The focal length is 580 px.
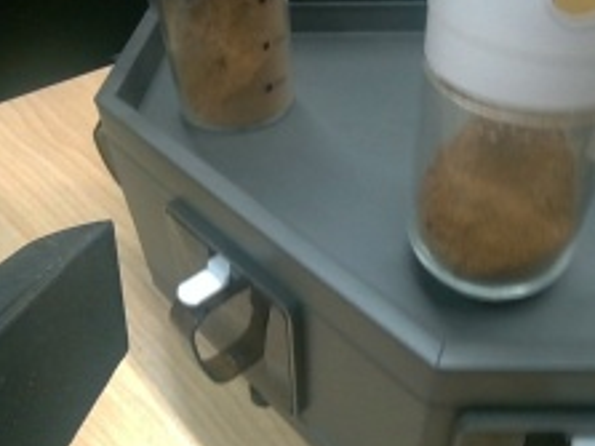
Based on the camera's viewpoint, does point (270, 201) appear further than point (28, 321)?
Yes

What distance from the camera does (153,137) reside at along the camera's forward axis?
0.25 metres

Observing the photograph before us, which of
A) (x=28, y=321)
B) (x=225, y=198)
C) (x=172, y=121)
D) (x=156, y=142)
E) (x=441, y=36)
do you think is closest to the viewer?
(x=28, y=321)

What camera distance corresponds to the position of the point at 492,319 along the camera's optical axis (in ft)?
0.64

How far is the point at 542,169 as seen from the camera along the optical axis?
0.505ft

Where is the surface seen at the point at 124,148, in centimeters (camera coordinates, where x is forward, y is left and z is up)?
(27.5, 7.9, 3.5)

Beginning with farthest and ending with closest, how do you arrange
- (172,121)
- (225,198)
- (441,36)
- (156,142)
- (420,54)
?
(420,54) → (172,121) → (156,142) → (225,198) → (441,36)

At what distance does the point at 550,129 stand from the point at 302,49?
220 mm

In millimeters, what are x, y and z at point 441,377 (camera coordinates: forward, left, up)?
(155, -39, -42)

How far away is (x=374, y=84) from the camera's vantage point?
0.31 metres

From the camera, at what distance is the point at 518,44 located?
0.429 feet

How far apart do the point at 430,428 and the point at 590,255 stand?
3.78 inches

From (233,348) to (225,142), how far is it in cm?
9.5

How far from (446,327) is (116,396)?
188 mm

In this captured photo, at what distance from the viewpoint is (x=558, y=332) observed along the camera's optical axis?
18.8 cm

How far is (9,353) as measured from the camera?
0.222ft

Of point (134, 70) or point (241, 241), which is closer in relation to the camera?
point (241, 241)

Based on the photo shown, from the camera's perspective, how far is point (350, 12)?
1.136 ft

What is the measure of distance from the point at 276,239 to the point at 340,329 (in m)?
0.04

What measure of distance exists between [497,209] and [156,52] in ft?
0.74

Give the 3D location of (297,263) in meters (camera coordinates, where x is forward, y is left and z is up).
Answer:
(0.192, 0.000, -0.013)

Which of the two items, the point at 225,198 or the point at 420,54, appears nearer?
the point at 225,198

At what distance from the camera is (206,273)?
0.23 m
